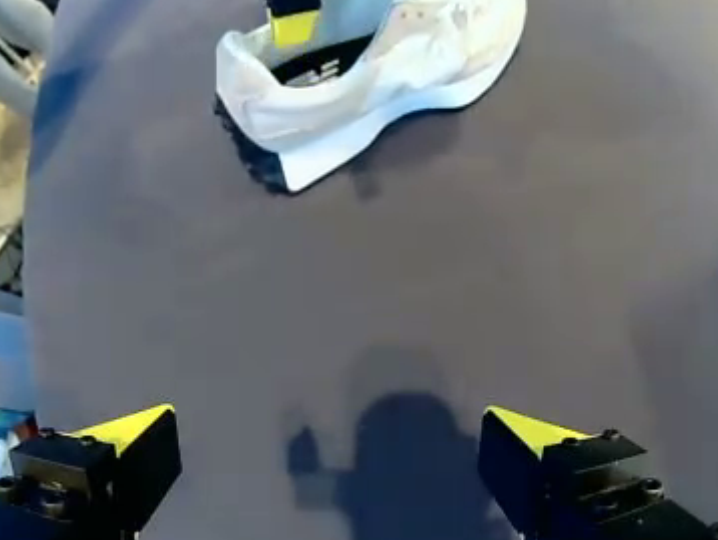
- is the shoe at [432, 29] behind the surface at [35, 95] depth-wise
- no
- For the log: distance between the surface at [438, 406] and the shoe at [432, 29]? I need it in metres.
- about 0.253 m
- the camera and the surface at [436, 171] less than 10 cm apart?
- no
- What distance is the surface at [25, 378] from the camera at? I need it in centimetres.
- about 57.0 cm
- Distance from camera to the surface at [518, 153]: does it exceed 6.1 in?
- yes
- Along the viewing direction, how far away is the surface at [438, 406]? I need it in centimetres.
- about 27.0 cm
